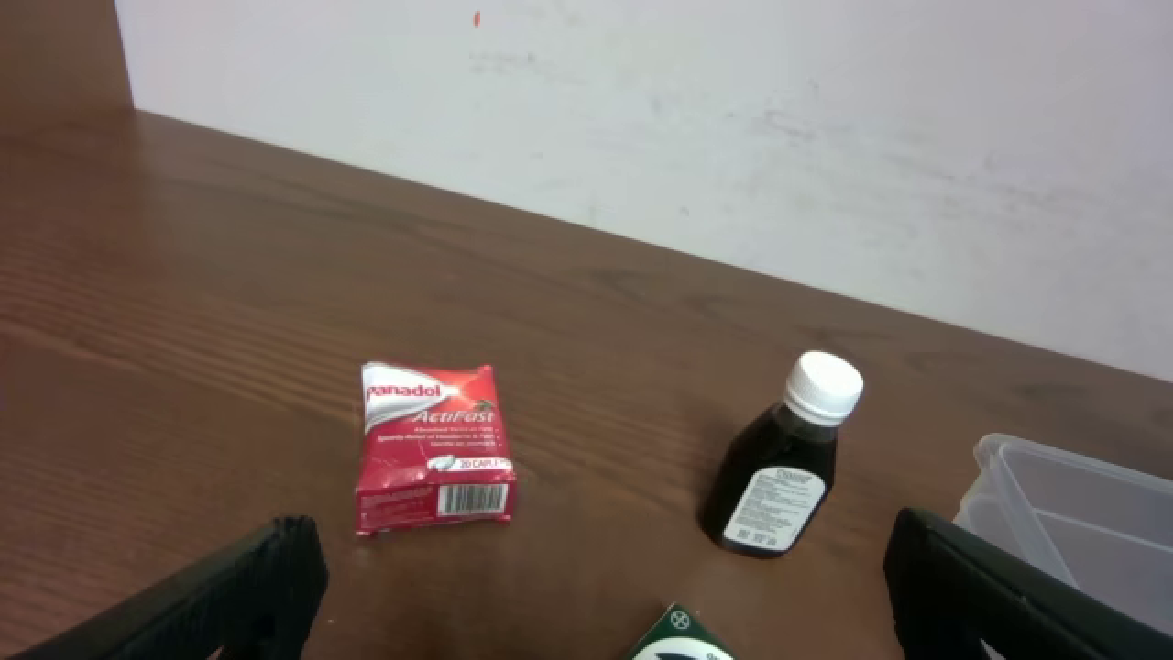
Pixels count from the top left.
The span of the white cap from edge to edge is 1.2 inches.
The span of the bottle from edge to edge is 1.8 inches.
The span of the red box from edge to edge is 2.6 inches.
